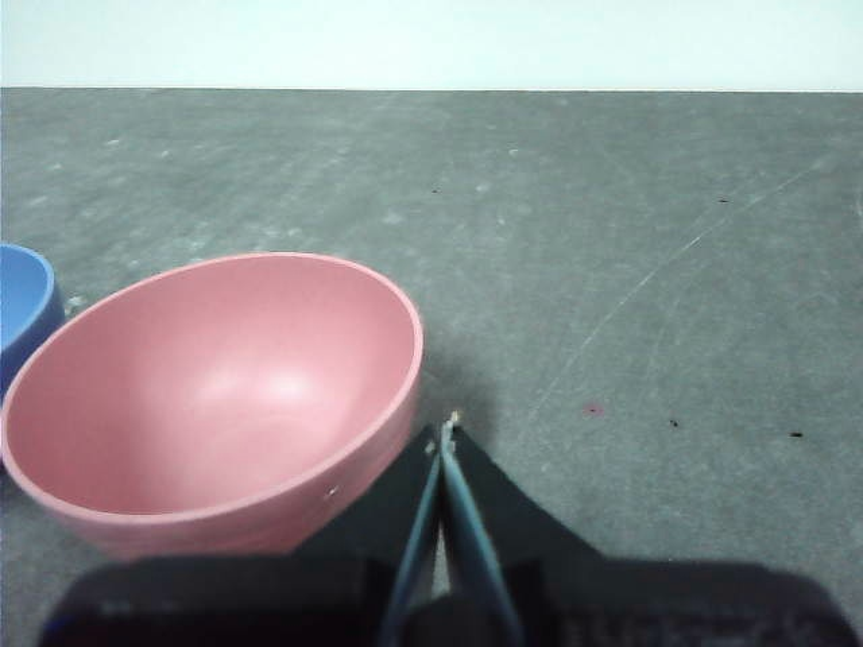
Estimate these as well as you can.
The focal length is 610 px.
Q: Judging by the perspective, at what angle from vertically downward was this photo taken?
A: approx. 53°
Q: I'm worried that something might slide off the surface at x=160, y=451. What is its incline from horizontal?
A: approx. 47°
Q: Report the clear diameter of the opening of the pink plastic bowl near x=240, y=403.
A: approx. 14.2 centimetres
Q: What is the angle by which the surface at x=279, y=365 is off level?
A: approx. 56°
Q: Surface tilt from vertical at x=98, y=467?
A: approx. 26°
